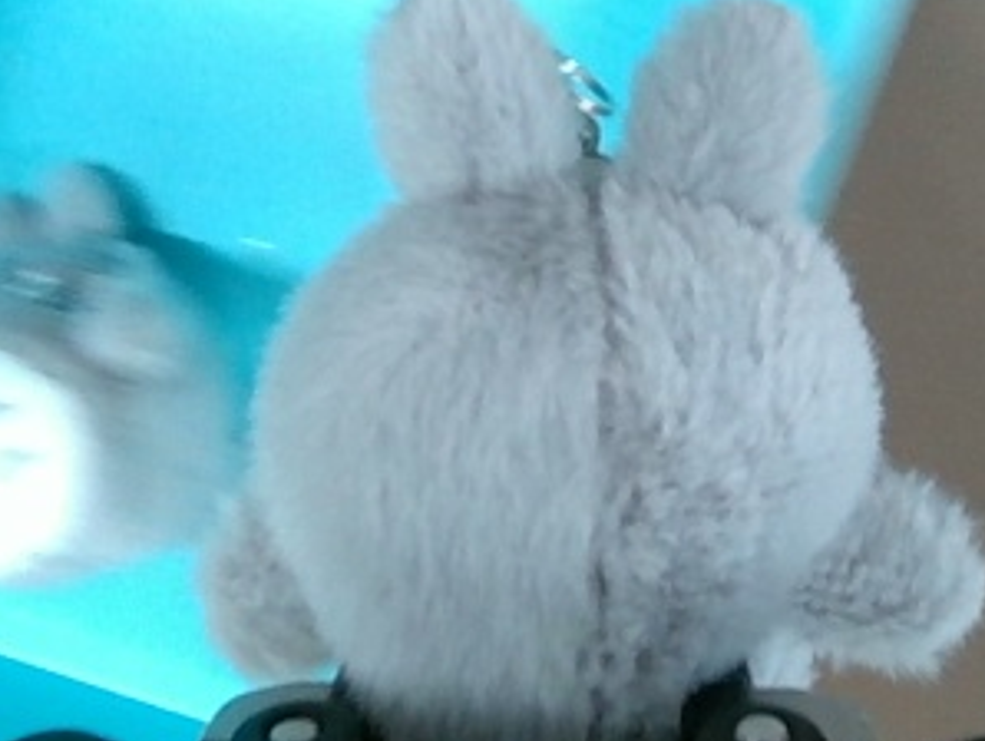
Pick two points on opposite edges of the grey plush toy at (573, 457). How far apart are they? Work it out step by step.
True span ≈ 7.9 cm
Edge pixels: (205, 580), (874, 358)
Span in pixels = sqrt((874 - 205)^2 + (580 - 358)^2) = 705 px
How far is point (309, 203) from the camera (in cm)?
35.3
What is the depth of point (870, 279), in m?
0.353
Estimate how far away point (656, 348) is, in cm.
11.8
